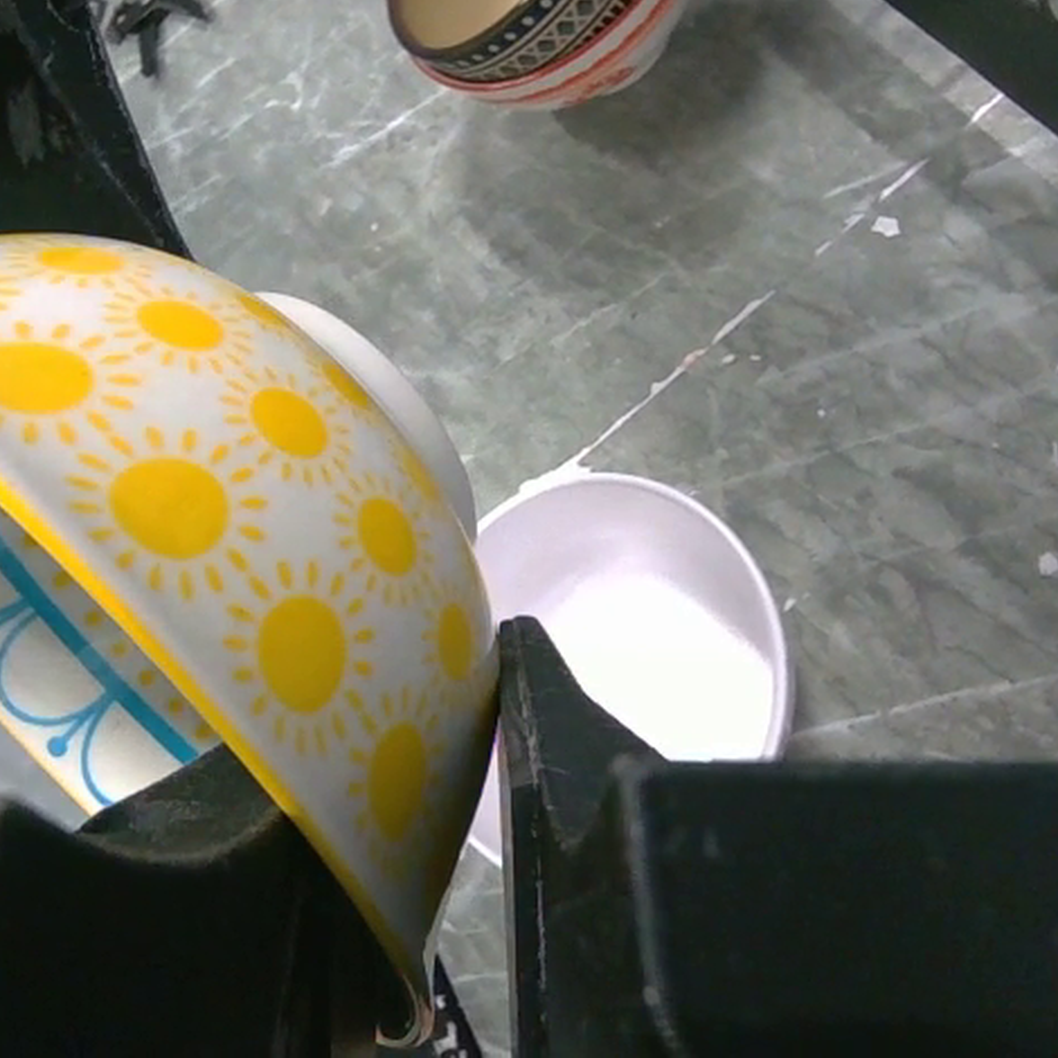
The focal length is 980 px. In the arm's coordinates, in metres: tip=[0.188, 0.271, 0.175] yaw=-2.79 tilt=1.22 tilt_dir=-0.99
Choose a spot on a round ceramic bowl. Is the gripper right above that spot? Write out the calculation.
Round ceramic bowl: at (133, 500)
Going straight down, the gripper lands at: (772, 712)
Offset right in the image ≈ 0.021 m (measured parallel to the ground, though from here the point appears left of the landing spot)
Offset up in the image ≈ -0.003 m
Image right, in the arm's axes = (cos(yaw), sin(yaw)) = (cos(-2.79), sin(-2.79)) = (-0.939, -0.344)
Image up, in the arm's axes = (-sin(yaw), cos(yaw)) = (0.344, -0.939)
Move = offset right × image right + offset up × image up = 0.021 × (-0.939, -0.344) + (-0.003) × (0.344, -0.939) = (-0.021, -0.004) m
Target = tip + move = (0.188, 0.271) + (-0.021, -0.004) = (0.167, 0.267) m
Distance to move = √((-0.021)² + (-0.004)²) = 0.021 m
Lined up (within 0.02 m)? 0.021 ≥ 0.02, so no
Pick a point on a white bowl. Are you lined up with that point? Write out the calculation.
White bowl: at (611, 561)
Going straight down, the gripper lands at: (772, 712)
Offset right in the image ≈ -0.043 m
Offset up in the image ≈ 0.047 m
Image right, in the arm's axes = (cos(yaw), sin(yaw)) = (cos(-2.79), sin(-2.79)) = (-0.939, -0.344)
Image up, in the arm's axes = (-sin(yaw), cos(yaw)) = (0.344, -0.939)
Move = offset right × image right + offset up × image up = -0.043 × (-0.939, -0.344) + 0.047 × (0.344, -0.939) = (0.057, -0.029) m
Target = tip + move = (0.188, 0.271) + (0.057, -0.029) = (0.245, 0.242) m
Distance to move = √(0.057² + (-0.029)²) = 0.064 m
Lined up (within 0.02 m)? 0.064 ≥ 0.02, so no
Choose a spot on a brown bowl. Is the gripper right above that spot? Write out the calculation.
Brown bowl: at (485, 28)
Going straight down, the gripper lands at: (772, 712)
Offset right in the image ≈ -0.045 m
Offset up in the image ≈ 0.197 m
Image right, in the arm's axes = (cos(yaw), sin(yaw)) = (cos(-2.79), sin(-2.79)) = (-0.939, -0.344)
Image up, in the arm's axes = (-sin(yaw), cos(yaw)) = (0.344, -0.939)
Move = offset right × image right + offset up × image up = -0.045 × (-0.939, -0.344) + 0.197 × (0.344, -0.939) = (0.110, -0.170) m
Target = tip + move = (0.188, 0.271) + (0.110, -0.170) = (0.298, 0.101) m
Distance to move = √(0.110² + (-0.170)²) = 0.202 m
Lined up (within 0.02 m)? 0.202 ≥ 0.02, so no
